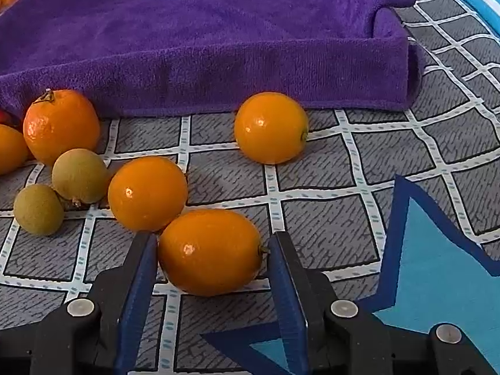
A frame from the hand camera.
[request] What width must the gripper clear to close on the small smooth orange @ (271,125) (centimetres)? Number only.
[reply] 3.4
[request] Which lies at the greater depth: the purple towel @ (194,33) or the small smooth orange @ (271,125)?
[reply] purple towel
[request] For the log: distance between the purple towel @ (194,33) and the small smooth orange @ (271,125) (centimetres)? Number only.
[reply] 13.8
